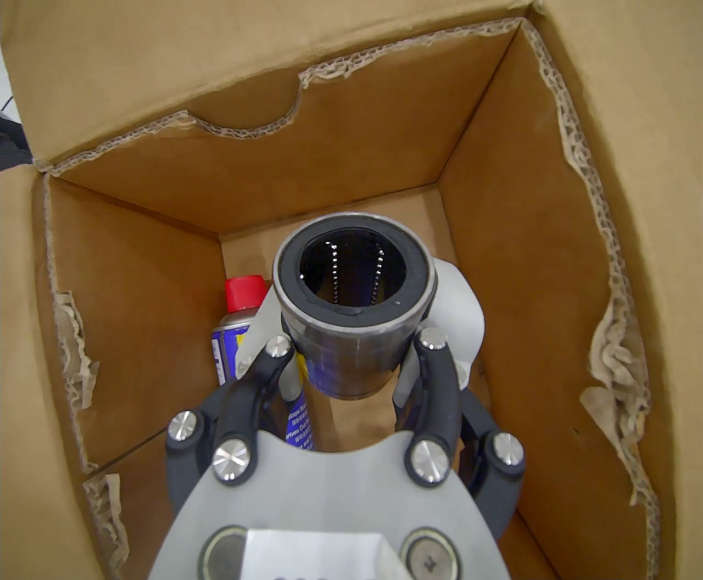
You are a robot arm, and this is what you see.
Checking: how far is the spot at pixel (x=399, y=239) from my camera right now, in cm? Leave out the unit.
9.3
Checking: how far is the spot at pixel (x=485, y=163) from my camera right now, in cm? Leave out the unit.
14.9
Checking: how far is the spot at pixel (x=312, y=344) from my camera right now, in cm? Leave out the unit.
8.4
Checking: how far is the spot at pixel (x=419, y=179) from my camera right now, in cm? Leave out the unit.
21.9
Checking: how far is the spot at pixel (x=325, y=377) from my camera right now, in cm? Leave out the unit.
10.1
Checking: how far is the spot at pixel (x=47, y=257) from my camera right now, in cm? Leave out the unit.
11.7
